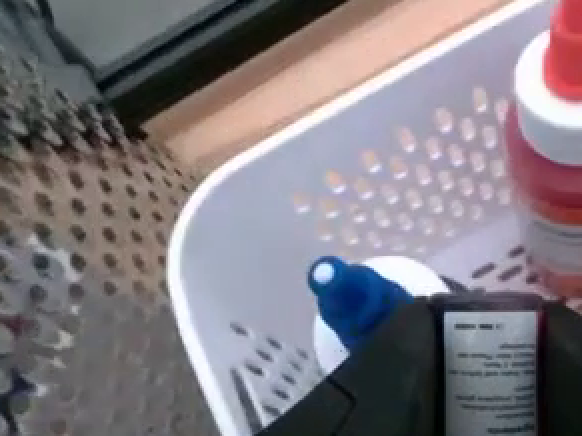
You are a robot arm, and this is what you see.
> I need to know which is nearer the camera, point (173, 41) or point (329, 283).
A. point (329, 283) B. point (173, 41)
A
> Please report the distance between the lens and point (17, 33).
A. 13.4 cm B. 28.1 cm
B
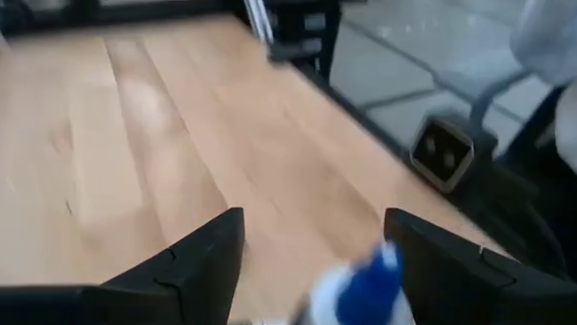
> I need to know which is nearer the camera, point (93, 258) or point (322, 105).
A. point (322, 105) B. point (93, 258)
B
> Please report the distance between the lens and point (388, 57).
A. 472.9 cm B. 243.1 cm C. 920.0 cm
B
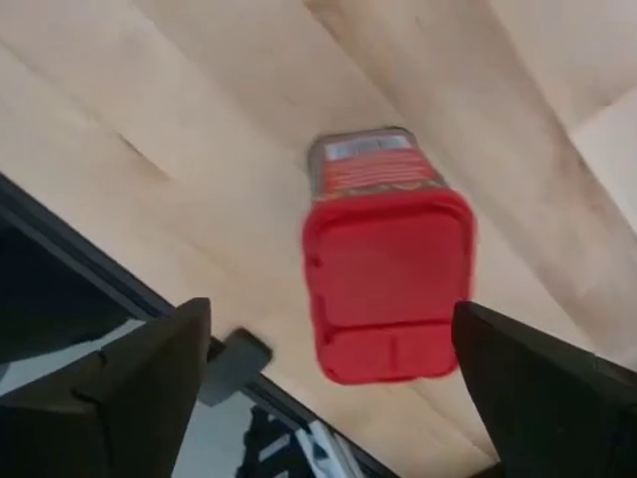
> I need to know which is nearer the camera, point (401, 181) or point (453, 417).
A. point (401, 181) B. point (453, 417)
A
> Please report the distance between the lens and point (193, 222).
A. 34.0 cm B. 20.6 cm C. 12.4 cm D. 56.4 cm
B
